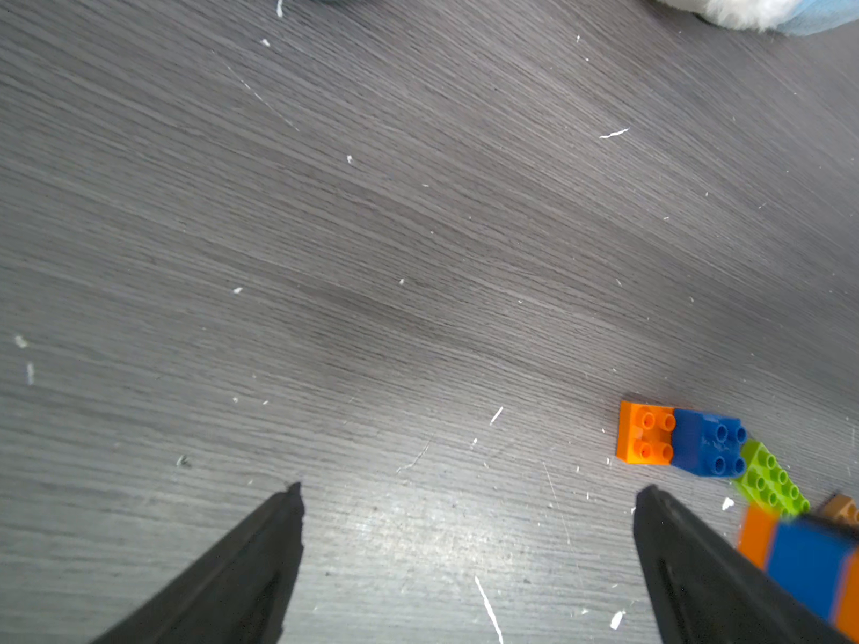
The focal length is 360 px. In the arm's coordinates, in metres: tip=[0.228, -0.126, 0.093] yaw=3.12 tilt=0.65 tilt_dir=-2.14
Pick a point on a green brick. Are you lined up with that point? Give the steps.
Green brick: at (772, 483)
Going straight down, the gripper lands at: (399, 440)
Gap right in the picture: about 0.253 m
Gap up in the picture: about -0.049 m
Picture right, in the arm's axes = (cos(yaw), sin(yaw)) = (cos(3.12), sin(3.12)) = (-1.000, 0.022)
Picture up, in the arm's axes = (-sin(yaw), cos(yaw)) = (-0.022, -1.000)
Move = gap right * picture right + gap up * picture up = 0.253 * (-1.000, 0.022) + (-0.049) * (-0.022, -1.000) = (-0.252, 0.055) m
Goal = tip + move = (0.228, -0.126) + (-0.252, 0.055) = (-0.024, -0.071) m
Distance to move = sqrt((-0.252)^2 + 0.055^2) = 0.258 m
Lined up (within 0.02 m)? 0.258 >= 0.02, so no
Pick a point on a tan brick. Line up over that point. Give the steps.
Tan brick: at (844, 507)
Going straight down, the gripper lands at: (399, 440)
Gap right in the picture: about 0.342 m
Gap up in the picture: about -0.079 m
Picture right, in the arm's axes = (cos(yaw), sin(yaw)) = (cos(3.12), sin(3.12)) = (-1.000, 0.022)
Picture up, in the arm's axes = (-sin(yaw), cos(yaw)) = (-0.022, -1.000)
Move = gap right * picture right + gap up * picture up = 0.342 * (-1.000, 0.022) + (-0.079) * (-0.022, -1.000) = (-0.340, 0.087) m
Goal = tip + move = (0.228, -0.126) + (-0.340, 0.087) = (-0.112, -0.039) m
Distance to move = sqrt((-0.340)^2 + 0.087^2) = 0.351 m
Already lined up (within 0.02 m)? 0.351 >= 0.02, so no
